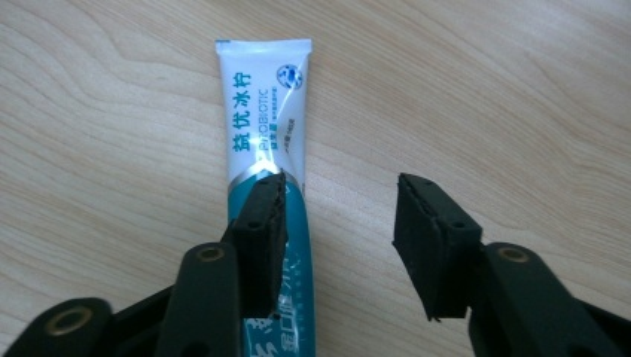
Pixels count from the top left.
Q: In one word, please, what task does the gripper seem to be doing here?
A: Grasping
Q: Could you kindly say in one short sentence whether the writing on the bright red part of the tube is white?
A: The tube has no bright red part; the white writing is on its teal part.
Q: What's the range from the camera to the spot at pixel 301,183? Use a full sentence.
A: The distance between the lens and the spot at pixel 301,183 is 0.149 m.
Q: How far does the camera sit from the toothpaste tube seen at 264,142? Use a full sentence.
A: The distance from the camera to the toothpaste tube seen at 264,142 is 0.137 m.
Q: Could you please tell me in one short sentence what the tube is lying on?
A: The tube is lying on a light wood-grain surface.
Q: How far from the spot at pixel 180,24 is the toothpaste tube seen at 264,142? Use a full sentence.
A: Measured in 3D, the distance from the toothpaste tube seen at 264,142 to the spot at pixel 180,24 is 0.081 m.
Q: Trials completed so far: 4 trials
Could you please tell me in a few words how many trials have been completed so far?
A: 4 trials
